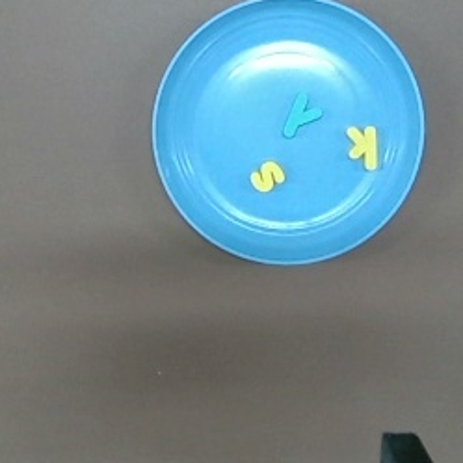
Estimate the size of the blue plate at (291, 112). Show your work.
True size ≈ 19.7 cm
Opposite edges: (192, 225), (384, 33)
Size in pixels = √((384 - 192)² + (225 - 33)²) = 272 px
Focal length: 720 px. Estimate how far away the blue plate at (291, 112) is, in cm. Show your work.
Distance = focal length × true size / size in pixels = 720 × 19.7 / 272 = 52.1 cm
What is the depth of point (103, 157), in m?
0.557
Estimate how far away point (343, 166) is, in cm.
54.2
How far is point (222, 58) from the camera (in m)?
0.534
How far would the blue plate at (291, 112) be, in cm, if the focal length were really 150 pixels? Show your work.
Distance = focal length × true size / size in pixels = 150 × 19.7 / 272 = 10.9 cm
